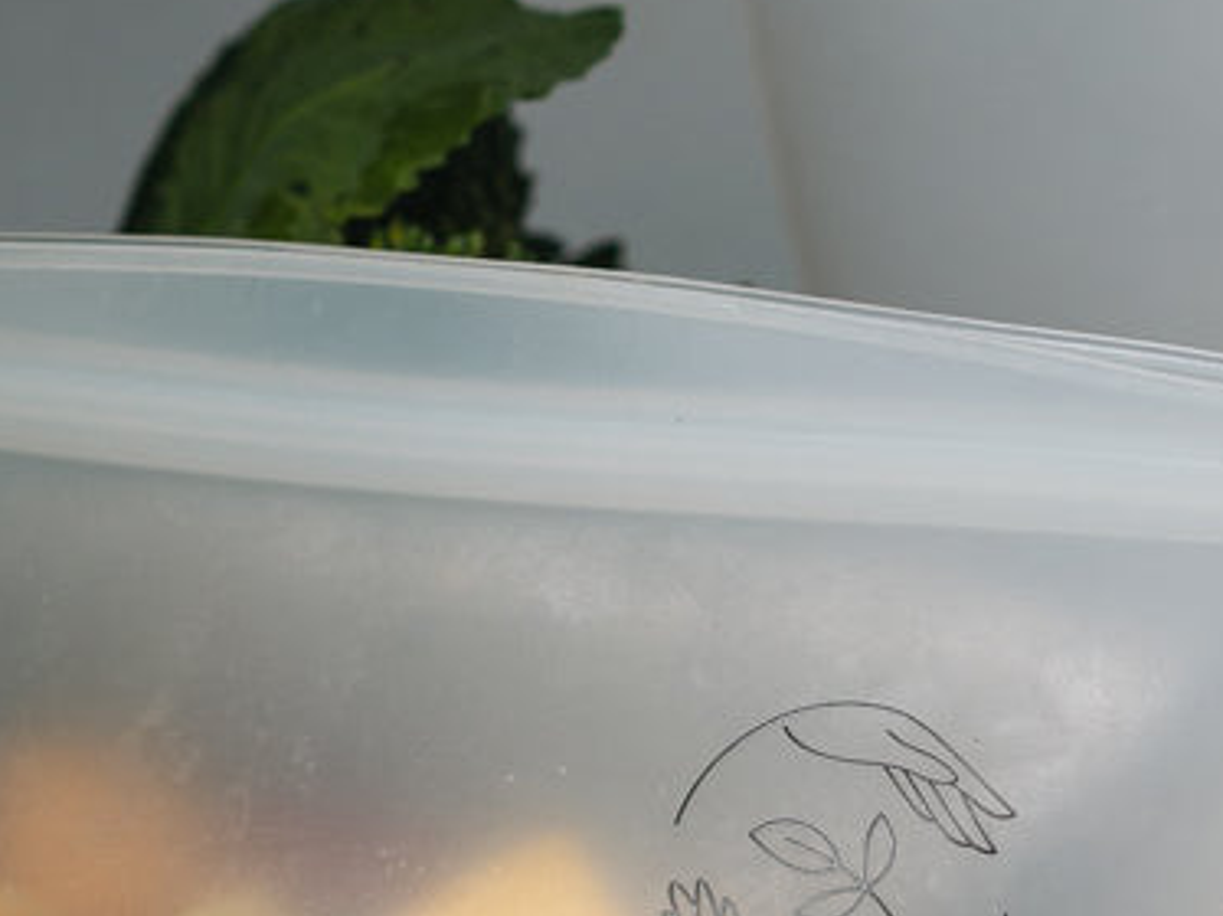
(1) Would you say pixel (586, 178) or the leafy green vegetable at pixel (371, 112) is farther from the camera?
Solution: pixel (586, 178)
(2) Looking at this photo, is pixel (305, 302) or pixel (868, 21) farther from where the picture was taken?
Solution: pixel (868, 21)
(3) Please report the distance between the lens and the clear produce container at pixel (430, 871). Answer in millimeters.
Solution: roughly 475 mm
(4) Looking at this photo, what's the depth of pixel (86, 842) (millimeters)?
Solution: roughly 480 mm
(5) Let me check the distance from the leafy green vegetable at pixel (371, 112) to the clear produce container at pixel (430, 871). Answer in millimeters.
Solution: roughly 106 mm
